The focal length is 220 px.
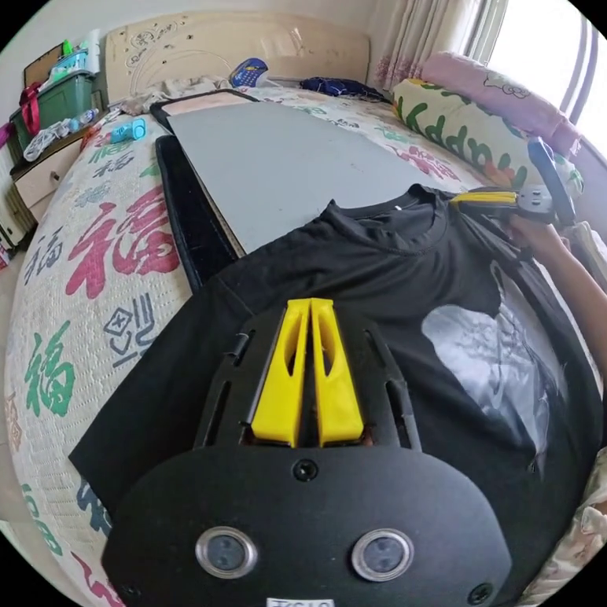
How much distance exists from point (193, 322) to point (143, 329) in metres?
0.051

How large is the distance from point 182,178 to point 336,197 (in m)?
0.231

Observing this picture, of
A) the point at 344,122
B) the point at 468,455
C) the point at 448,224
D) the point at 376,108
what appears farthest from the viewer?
the point at 376,108

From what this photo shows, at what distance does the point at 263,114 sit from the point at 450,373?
0.744 metres

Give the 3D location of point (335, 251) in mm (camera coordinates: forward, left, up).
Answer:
(200, -30, 49)

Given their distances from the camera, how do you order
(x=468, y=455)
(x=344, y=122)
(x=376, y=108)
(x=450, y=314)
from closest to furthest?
(x=468, y=455)
(x=450, y=314)
(x=344, y=122)
(x=376, y=108)

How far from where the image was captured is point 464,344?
0.171 meters

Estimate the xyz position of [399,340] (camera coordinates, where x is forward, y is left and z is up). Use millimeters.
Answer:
(166, -77, -30)

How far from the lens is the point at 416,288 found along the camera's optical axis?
0.643ft

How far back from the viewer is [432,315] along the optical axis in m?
0.183

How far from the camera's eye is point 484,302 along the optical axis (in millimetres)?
203

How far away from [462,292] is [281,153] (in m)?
0.354

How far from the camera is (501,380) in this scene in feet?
0.506

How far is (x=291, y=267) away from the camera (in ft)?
0.599

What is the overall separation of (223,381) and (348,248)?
0.556 feet

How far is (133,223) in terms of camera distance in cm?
22.4

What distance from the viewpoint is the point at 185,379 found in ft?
0.437

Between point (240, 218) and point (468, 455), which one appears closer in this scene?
point (468, 455)

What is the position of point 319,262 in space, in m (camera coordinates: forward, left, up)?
(0.190, -0.014, 0.036)

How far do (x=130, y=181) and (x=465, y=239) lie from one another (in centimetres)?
55.0

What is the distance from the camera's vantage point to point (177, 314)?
0.157 m

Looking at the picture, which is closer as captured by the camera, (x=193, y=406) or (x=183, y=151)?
(x=193, y=406)

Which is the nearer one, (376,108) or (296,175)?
(296,175)
